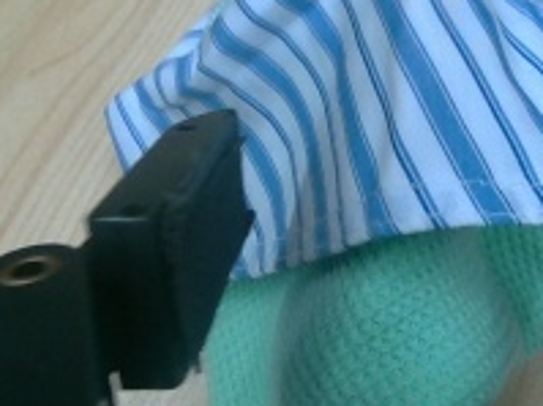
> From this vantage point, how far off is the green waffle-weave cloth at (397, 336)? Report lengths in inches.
3.5
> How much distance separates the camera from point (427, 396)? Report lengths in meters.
0.095
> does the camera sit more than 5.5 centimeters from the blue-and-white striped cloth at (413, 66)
Yes.
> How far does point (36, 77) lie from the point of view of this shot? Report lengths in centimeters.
19.9
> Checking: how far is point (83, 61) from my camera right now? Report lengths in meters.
0.196
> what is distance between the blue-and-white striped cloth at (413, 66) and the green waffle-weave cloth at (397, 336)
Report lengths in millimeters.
41
